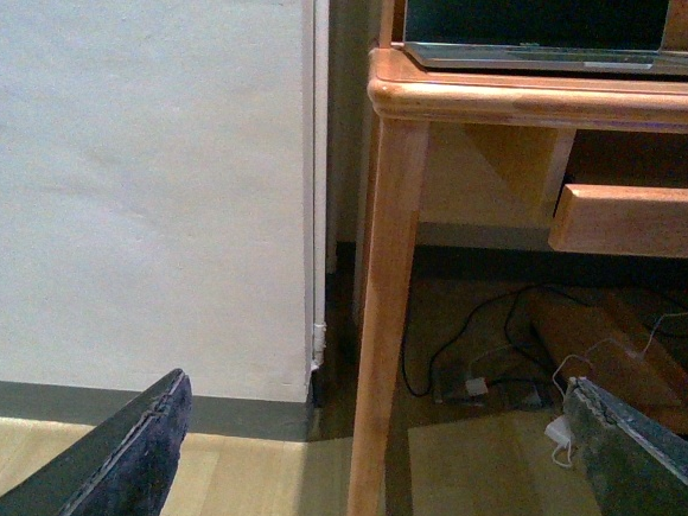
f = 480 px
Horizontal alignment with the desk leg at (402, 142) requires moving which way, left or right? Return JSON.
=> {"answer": "right"}
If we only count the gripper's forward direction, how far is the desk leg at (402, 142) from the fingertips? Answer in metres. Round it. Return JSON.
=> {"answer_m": 0.29}
